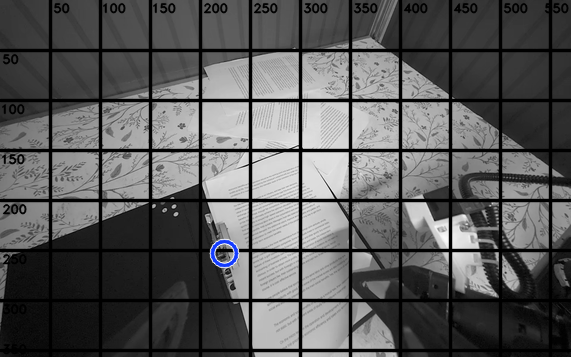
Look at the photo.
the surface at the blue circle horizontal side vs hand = Left.
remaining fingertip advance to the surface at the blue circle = 0.167 metres.
